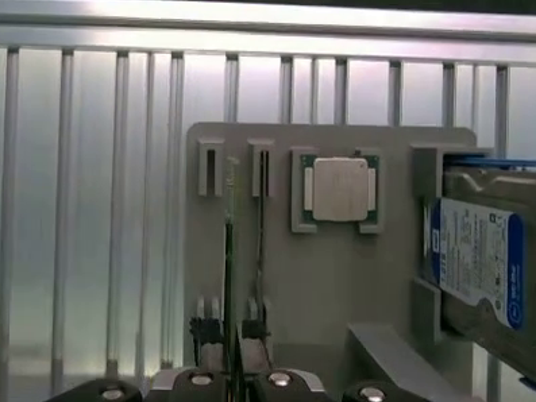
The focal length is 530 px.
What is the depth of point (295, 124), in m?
0.380
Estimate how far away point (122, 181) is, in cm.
38.4
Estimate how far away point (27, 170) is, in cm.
38.2
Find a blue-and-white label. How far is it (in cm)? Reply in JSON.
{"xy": [475, 239], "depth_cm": 30.3}
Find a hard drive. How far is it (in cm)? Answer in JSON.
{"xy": [523, 293], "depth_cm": 25.9}
